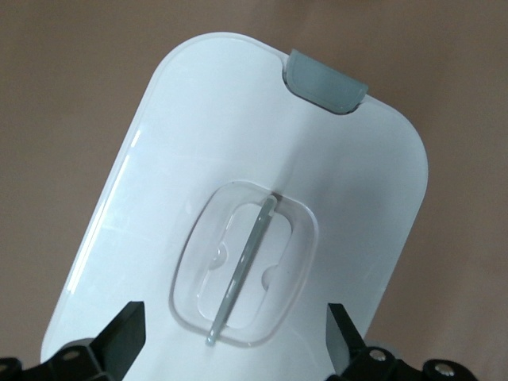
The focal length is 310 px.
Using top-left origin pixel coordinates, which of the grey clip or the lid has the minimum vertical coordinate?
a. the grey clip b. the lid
a.
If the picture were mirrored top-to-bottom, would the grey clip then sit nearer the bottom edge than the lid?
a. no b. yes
b.
